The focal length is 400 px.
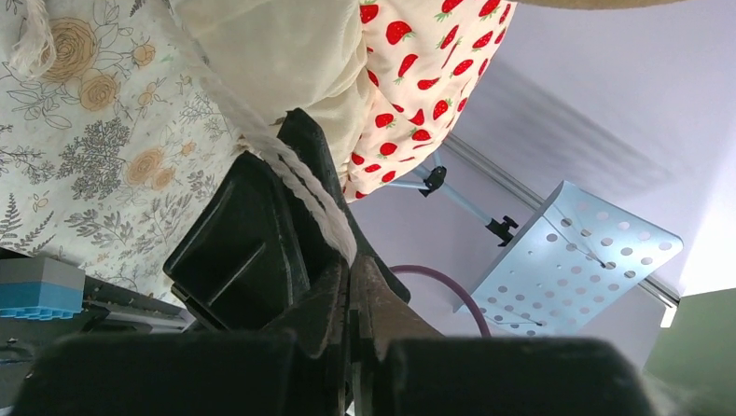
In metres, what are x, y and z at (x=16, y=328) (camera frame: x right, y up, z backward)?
(-0.305, -0.105, -0.337)

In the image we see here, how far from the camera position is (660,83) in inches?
24.63

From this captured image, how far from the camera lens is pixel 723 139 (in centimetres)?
63.7

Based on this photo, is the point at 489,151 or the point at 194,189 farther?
the point at 489,151

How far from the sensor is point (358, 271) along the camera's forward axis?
0.386 feet

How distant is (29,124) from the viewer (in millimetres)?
229

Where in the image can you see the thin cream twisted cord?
(308, 201)

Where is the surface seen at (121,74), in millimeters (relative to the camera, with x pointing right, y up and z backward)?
(-166, 90, -265)

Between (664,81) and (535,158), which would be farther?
(535,158)

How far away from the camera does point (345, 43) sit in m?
0.181

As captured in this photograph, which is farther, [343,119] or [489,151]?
[489,151]

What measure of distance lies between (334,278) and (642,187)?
2.963 ft

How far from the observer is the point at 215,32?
6.62 inches

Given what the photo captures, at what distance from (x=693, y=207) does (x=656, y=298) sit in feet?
1.095

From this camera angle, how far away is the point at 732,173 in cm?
67.3

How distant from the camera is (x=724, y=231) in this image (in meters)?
0.775

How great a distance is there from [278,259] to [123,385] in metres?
0.120

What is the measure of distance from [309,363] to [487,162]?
105.9cm
